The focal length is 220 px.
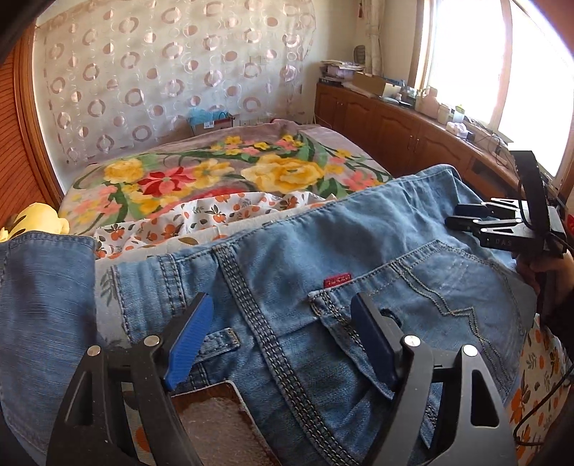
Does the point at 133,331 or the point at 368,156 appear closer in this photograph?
the point at 133,331

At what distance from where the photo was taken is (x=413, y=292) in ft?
0.433

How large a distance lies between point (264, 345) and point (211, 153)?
891 millimetres

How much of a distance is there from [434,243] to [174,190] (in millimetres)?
732

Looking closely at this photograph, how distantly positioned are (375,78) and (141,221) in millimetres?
1661

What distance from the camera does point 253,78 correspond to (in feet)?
4.523

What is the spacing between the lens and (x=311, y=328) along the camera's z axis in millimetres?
119

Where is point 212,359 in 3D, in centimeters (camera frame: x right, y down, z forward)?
(-3.7, 6.4, 10.3)

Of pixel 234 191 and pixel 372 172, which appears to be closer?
pixel 234 191

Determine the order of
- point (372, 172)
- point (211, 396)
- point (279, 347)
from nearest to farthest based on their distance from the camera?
point (211, 396) → point (279, 347) → point (372, 172)

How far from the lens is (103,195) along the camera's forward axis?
0.602 meters

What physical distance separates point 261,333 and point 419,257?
13.6 cm

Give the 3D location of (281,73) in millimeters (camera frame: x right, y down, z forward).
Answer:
(1, -1354, 1416)

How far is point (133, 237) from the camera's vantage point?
18.09 inches

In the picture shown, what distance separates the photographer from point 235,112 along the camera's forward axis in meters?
1.520

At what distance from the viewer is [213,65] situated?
1190 millimetres

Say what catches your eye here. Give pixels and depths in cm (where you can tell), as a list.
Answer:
- window (466,72)
- wooden cabinets (394,132): 118.2 cm

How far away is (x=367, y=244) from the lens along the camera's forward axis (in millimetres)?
161
